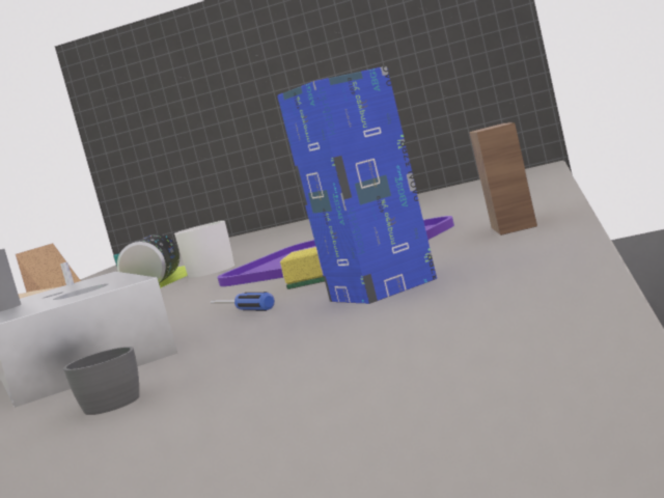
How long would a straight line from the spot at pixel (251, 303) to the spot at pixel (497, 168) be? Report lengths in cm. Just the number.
32
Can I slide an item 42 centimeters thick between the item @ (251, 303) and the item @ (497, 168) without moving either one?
no
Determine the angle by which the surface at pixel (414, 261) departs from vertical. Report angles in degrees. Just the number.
0
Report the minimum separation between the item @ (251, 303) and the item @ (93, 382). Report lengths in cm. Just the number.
23
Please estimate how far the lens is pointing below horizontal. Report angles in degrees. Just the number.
7
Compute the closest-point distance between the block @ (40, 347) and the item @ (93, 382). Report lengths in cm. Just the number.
8
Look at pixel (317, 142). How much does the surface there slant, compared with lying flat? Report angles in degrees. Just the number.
90
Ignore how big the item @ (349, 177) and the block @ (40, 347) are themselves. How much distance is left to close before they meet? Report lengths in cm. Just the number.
15
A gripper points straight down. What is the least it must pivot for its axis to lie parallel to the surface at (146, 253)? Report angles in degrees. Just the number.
0
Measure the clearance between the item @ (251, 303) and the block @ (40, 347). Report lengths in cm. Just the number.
9
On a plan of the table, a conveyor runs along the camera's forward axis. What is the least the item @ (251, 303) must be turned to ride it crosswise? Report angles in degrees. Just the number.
52
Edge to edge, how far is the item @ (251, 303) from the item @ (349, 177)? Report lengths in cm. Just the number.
7
